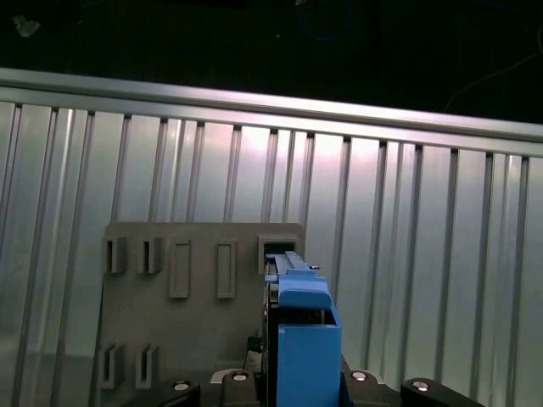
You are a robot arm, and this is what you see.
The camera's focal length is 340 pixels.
Which is the more distant of the stand seen at 186,321 and point 327,65? Reply in plain English.
Point 327,65, I'd say.

what is distance of the disk seen at 302,339 to the camera
Reply in plain English.
It's roughly 10.5 centimeters from the lens.

what's the real distance the stand seen at 186,321 to the disk seen at 302,339
Reply in plain English.
The distance is about 26.8 centimeters.

